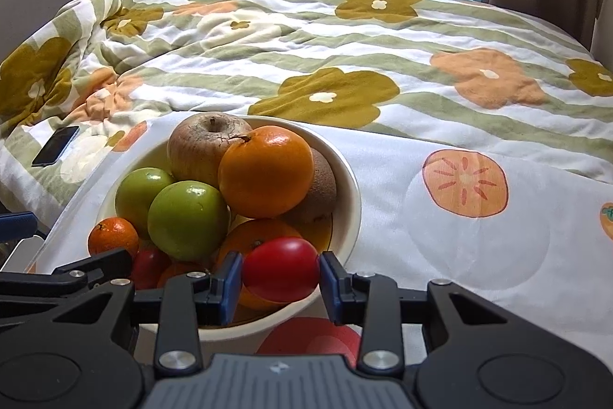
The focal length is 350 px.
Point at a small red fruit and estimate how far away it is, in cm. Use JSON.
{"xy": [281, 268], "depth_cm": 12.7}
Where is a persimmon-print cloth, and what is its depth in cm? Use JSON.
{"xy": [483, 245], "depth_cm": 22.6}
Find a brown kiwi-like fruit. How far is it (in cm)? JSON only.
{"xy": [322, 189], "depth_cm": 24.0}
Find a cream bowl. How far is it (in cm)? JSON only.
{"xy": [348, 189], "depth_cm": 23.8}
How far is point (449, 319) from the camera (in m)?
0.068
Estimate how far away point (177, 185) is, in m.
0.216
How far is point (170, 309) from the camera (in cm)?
7.8
